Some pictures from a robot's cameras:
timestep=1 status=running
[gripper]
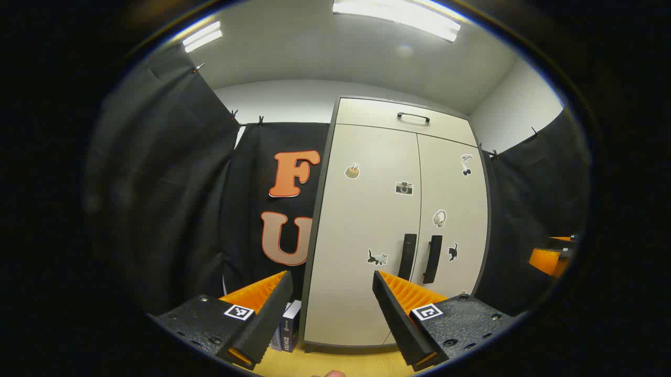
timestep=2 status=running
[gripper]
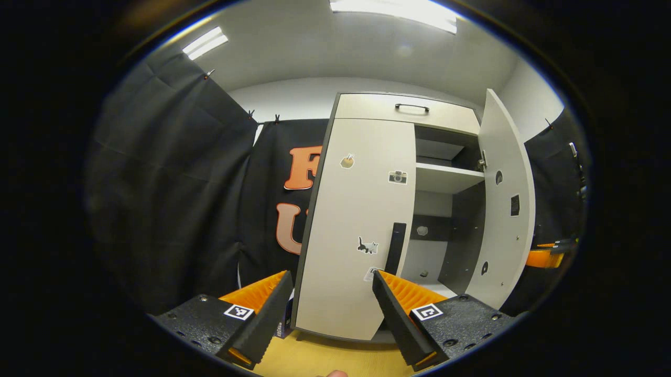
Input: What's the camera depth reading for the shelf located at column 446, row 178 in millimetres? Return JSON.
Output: {"answer_mm": 443}
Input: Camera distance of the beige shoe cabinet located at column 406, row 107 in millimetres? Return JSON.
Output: {"answer_mm": 456}
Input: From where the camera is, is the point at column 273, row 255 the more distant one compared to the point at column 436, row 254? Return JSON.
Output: {"answer": true}
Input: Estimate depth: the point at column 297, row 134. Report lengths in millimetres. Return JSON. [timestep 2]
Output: {"answer_mm": 1049}
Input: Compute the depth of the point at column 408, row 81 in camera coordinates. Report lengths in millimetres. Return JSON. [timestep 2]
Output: {"answer_mm": 1674}
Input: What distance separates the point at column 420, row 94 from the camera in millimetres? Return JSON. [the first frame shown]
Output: {"answer_mm": 1804}
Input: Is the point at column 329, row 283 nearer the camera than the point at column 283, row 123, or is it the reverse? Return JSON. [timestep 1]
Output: {"answer": "point at column 329, row 283"}
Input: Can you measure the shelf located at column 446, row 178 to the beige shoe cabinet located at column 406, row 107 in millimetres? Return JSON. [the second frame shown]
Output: {"answer_mm": 295}
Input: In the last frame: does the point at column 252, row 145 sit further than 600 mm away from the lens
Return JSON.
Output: {"answer": true}
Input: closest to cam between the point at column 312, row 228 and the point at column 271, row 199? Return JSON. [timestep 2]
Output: {"answer": "point at column 312, row 228"}
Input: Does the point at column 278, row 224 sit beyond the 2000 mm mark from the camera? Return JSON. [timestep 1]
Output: {"answer": false}
